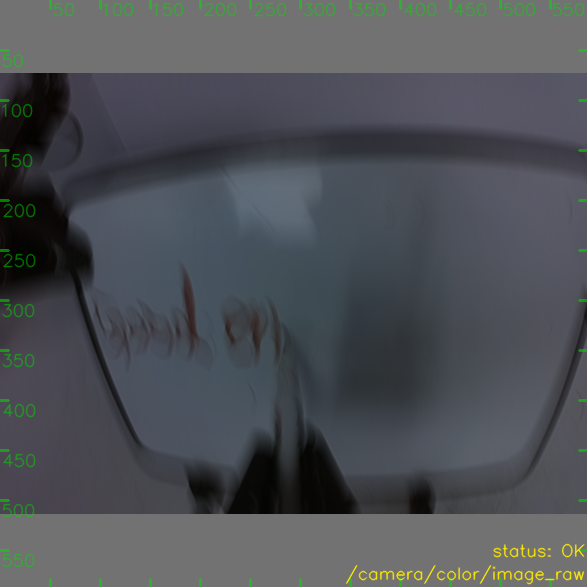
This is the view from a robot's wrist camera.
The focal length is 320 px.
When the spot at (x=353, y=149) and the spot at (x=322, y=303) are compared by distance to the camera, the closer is the spot at (x=353, y=149).
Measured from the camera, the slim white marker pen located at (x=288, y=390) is 11.3 cm away.
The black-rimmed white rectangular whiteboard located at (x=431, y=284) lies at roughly 13.1 cm from the camera.
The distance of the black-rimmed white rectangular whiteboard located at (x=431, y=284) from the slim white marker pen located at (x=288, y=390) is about 7.7 cm.
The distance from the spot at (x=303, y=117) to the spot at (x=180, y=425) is 56.9 cm.
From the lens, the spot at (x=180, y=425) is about 18.9 cm away.
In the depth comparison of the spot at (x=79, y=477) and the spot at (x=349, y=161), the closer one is the spot at (x=349, y=161).
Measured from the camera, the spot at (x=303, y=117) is 54.7 cm away.
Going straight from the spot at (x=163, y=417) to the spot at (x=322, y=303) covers 13.3 cm.
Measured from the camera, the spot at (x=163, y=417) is 18.9 cm away.
